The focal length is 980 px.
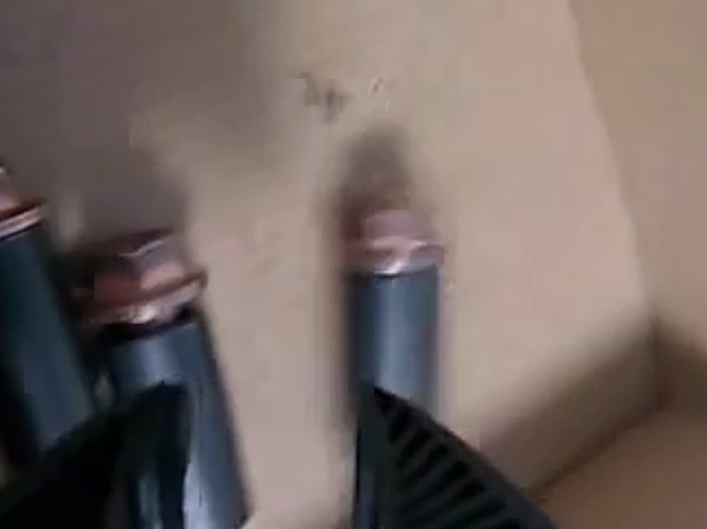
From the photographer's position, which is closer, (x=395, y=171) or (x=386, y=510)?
(x=386, y=510)

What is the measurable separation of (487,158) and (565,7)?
1.49 inches

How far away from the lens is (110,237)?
0.542ft

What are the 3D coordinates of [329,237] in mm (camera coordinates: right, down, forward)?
(-5, -5, 189)

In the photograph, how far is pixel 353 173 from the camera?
0.191m

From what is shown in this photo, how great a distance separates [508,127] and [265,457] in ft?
0.279

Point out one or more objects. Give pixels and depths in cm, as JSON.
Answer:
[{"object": "cardboard box", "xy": [532, 60], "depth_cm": 21.1}]

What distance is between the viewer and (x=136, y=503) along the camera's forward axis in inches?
4.39

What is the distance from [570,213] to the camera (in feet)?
0.721

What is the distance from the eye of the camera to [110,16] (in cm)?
16.2

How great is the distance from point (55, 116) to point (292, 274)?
5.3 centimetres

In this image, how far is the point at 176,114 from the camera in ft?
0.558

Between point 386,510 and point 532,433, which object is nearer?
point 386,510

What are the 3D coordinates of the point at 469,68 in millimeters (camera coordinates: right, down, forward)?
(24, -40, 204)

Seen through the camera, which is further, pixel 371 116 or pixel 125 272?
pixel 371 116

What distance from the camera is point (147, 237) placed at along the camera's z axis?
0.540 ft

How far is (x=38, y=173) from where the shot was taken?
158mm
